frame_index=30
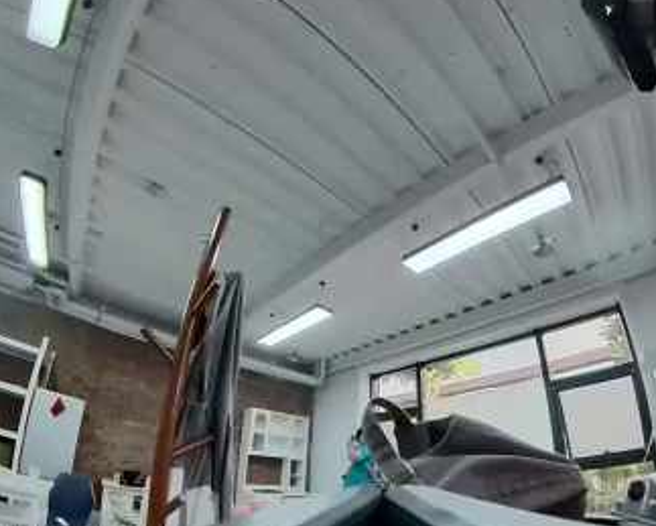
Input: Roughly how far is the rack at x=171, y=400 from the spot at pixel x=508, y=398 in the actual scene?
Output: 3.40 m
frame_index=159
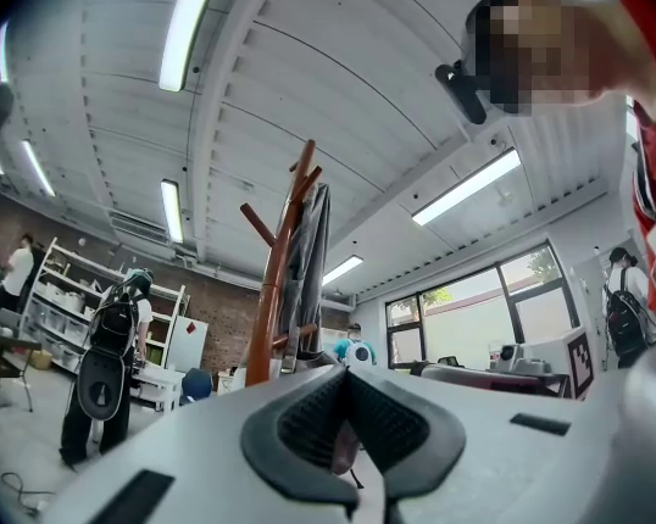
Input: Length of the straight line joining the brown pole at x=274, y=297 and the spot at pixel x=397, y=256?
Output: 3.02 m
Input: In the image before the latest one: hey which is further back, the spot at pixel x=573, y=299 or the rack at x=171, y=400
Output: The spot at pixel x=573, y=299
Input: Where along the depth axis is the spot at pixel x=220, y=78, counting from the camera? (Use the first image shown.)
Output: 1.60 m
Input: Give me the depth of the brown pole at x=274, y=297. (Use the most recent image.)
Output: 0.29 m
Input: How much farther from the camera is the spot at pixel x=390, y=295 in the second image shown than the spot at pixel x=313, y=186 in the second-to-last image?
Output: 1.79 m
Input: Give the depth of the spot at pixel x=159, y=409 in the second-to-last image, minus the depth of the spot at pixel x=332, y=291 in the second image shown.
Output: -1.02 m
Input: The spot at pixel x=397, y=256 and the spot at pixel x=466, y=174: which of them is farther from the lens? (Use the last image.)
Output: The spot at pixel x=397, y=256
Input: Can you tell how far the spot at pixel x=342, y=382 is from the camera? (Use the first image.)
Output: 4.41 m
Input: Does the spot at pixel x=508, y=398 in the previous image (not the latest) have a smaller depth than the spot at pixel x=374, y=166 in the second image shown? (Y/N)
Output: N
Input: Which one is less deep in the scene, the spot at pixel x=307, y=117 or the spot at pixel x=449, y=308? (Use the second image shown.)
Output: The spot at pixel x=307, y=117
